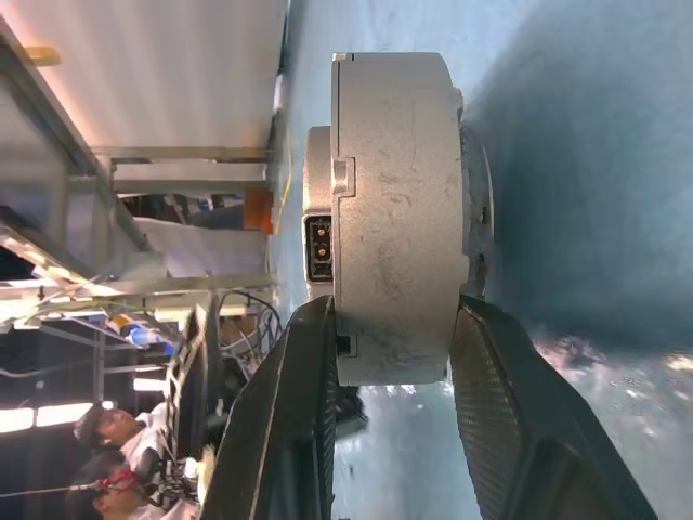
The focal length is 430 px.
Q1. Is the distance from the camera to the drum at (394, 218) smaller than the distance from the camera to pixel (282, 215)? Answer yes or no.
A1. Yes

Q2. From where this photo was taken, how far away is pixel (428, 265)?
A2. Its depth is about 8.5cm.

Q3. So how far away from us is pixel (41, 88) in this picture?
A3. Depth: 71.9cm.

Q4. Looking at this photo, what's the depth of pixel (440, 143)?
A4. Roughly 8.6cm from the viewpoint.

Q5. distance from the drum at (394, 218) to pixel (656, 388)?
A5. Looks like 6.5cm.

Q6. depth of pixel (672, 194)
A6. Looks like 8.4cm.

